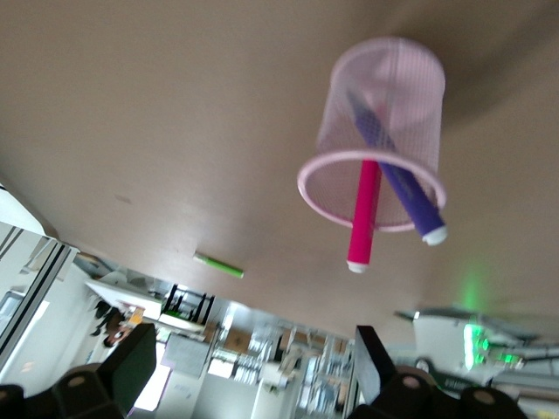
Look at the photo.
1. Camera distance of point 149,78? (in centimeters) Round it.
31 cm
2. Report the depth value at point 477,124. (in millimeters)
256 mm
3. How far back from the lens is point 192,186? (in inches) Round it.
19 in
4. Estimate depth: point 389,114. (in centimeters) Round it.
20 cm
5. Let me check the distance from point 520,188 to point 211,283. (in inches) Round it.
36 in
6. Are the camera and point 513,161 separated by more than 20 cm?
yep
